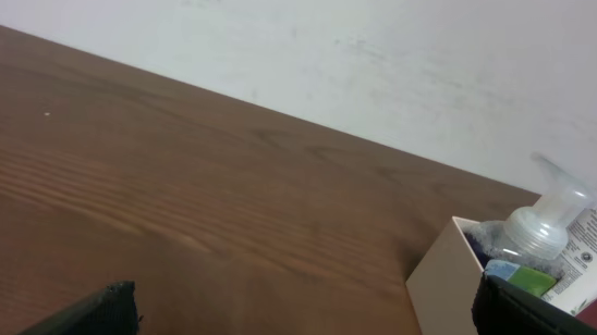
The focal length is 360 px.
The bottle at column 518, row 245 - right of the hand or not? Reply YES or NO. YES
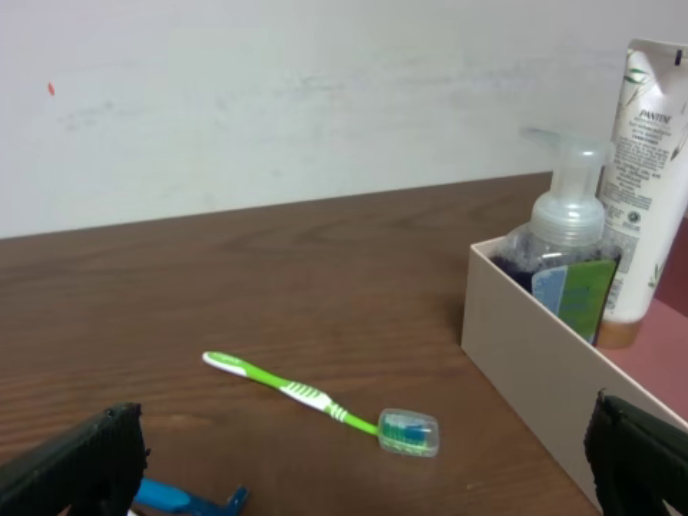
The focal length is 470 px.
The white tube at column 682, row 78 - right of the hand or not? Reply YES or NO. YES
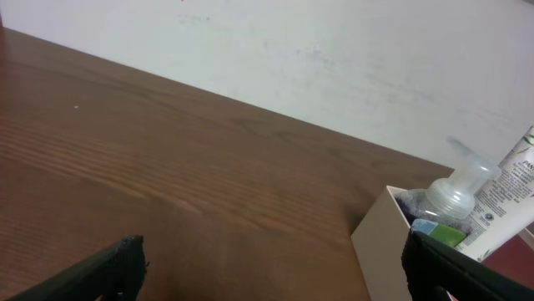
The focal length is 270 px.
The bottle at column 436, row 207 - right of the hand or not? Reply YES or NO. YES
